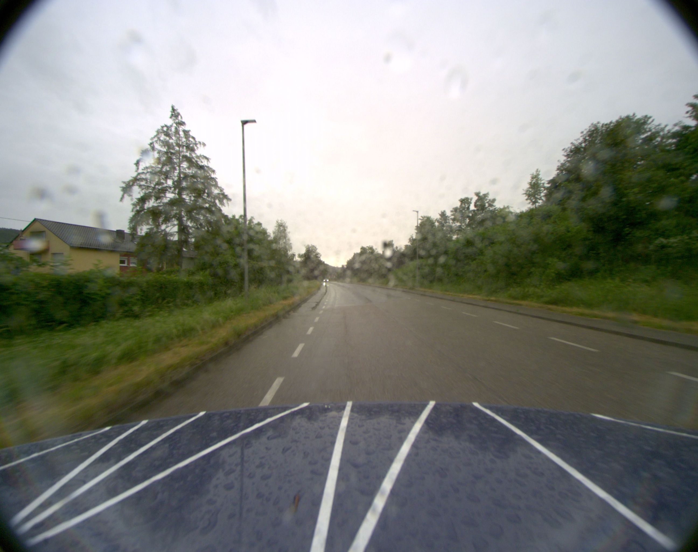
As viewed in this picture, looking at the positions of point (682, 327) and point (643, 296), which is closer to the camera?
point (682, 327)

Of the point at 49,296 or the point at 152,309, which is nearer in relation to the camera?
the point at 49,296

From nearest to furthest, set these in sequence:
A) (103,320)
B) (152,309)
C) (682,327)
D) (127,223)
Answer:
(682,327) < (103,320) < (152,309) < (127,223)

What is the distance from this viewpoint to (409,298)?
17.4 m

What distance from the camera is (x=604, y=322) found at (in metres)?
7.17

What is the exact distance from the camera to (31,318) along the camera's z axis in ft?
19.6

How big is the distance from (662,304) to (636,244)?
25.3 feet

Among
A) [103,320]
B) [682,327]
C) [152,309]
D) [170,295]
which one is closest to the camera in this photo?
[682,327]

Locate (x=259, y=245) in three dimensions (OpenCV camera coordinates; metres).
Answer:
(-15.27, -5.58, 41.21)

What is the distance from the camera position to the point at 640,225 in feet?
31.6

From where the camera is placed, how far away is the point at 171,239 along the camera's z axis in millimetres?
17720

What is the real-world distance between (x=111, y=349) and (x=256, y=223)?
43270 mm

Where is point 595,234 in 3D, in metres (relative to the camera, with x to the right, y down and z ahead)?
(11.28, -2.04, 11.29)

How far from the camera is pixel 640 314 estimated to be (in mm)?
7279

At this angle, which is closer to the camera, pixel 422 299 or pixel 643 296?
pixel 643 296

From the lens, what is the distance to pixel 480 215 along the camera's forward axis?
3081 cm

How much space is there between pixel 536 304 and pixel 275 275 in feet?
79.8

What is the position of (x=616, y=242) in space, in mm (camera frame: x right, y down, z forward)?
(11832, -1584, 10897)

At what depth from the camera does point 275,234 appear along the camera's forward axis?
36177mm

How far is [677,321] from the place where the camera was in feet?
21.3

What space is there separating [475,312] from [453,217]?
24828 mm

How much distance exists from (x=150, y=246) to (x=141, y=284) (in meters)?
7.31

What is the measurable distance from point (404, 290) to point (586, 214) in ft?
48.0
